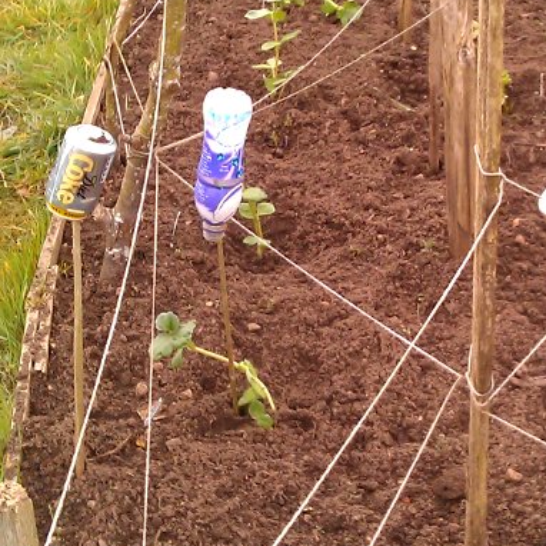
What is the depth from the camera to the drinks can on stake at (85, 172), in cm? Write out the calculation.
Opposite edges: (97, 125), (62, 218)
Physical span parallel to the image plane ≈ 16.3 cm
Span in pixels = sqrt((97 - 62)^2 + (218 - 125)^2) = 99 px
Focal length ≈ 1370 px
Distance = focal length * physical span / span in pixels = 1370 * 16.3 / 99 = 225.6 cm
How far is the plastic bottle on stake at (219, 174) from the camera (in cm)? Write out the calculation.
Opposite edges: (230, 88), (213, 242)
Physical span parallel to the image plane ≈ 26.1 cm
Span in pixels = sqrt((230 - 213)^2 + (242 - 88)^2) = 155 px
Distance = focal length * physical span / span in pixels = 1370 * 26.1 / 155 = 230.7 cm
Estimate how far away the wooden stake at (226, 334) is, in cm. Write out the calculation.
Opposite edges: (219, 239), (235, 411)
Physical span parallel to the image plane ≈ 33.7 cm
Span in pixels = sqrt((235 - 219)^2 + (411 - 239)^2) = 173 px
Distance = focal length * physical span / span in pixels = 1370 * 33.7 / 173 = 266.9 cm
